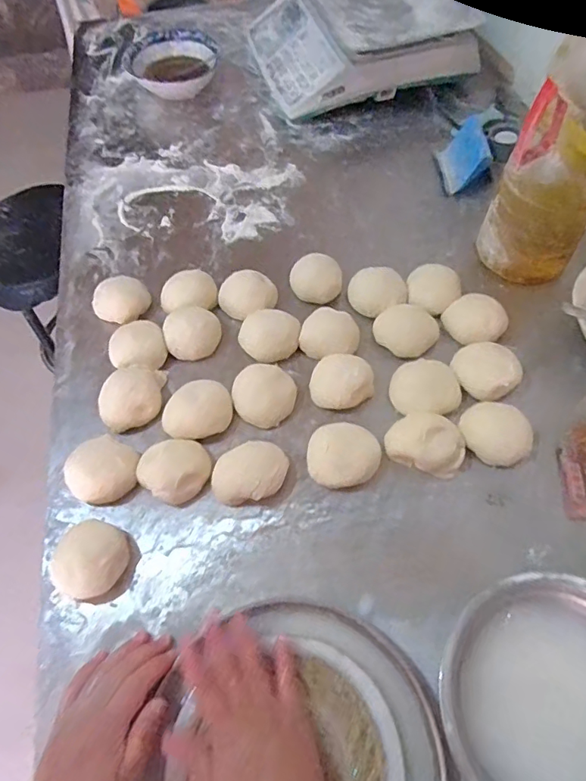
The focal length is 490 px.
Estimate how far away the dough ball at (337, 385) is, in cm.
56.6
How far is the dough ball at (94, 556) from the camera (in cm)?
47.4
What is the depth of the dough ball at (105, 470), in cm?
52.5
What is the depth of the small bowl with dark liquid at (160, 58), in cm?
92.7
